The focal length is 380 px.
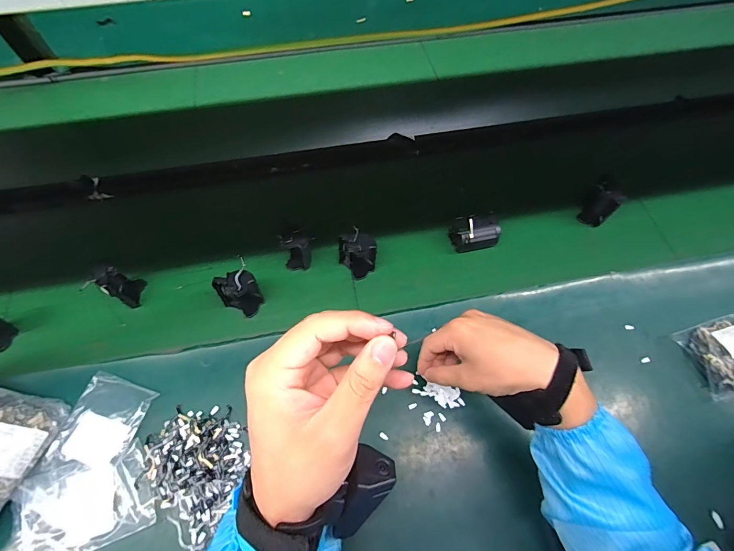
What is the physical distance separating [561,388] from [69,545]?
0.537m

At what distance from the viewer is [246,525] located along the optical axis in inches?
8.88

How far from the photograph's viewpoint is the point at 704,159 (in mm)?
1093

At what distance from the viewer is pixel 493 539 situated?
1.382ft

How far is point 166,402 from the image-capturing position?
476 millimetres

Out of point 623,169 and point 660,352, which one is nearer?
point 660,352

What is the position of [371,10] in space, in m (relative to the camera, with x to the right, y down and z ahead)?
(0.011, -0.632, 0.908)

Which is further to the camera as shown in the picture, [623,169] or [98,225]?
[623,169]

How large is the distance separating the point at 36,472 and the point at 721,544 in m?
0.767

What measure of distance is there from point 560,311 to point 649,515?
26.7 centimetres

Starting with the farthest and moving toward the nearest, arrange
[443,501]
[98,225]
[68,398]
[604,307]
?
[98,225]
[604,307]
[68,398]
[443,501]

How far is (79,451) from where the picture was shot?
453mm

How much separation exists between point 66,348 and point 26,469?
6.17 inches

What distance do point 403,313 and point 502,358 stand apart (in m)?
0.190

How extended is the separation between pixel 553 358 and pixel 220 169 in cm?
60.6

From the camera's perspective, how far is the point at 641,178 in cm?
127.0

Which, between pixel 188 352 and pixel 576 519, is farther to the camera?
pixel 188 352

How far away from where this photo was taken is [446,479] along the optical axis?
17.53 inches

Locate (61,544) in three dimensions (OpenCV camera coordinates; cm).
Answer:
(-33.2, 29.2, 41.5)

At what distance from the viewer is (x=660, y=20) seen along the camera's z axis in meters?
1.096

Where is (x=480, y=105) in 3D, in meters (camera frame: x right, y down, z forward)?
(0.235, -0.350, 0.784)

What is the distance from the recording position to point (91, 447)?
0.452 m

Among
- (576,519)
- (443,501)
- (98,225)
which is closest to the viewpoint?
(576,519)
